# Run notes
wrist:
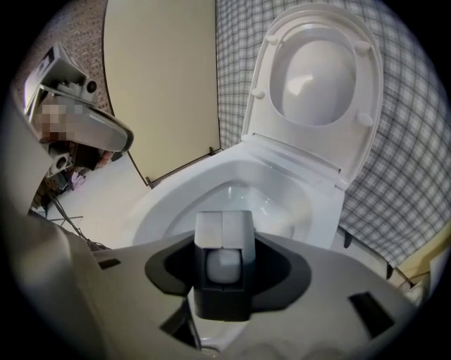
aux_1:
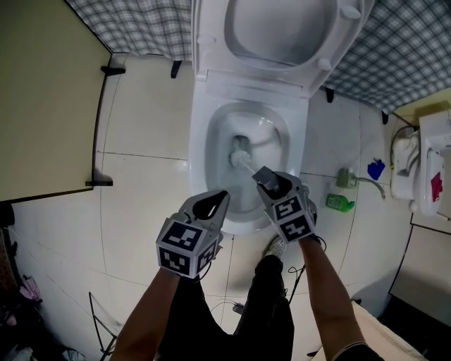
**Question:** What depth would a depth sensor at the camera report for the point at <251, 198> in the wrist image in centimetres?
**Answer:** 39.2

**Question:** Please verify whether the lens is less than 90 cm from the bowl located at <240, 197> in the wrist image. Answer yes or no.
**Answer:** yes

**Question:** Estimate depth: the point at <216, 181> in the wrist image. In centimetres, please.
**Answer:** 32.1

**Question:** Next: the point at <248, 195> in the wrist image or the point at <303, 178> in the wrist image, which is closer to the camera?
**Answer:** point at <303, 178> in the wrist image

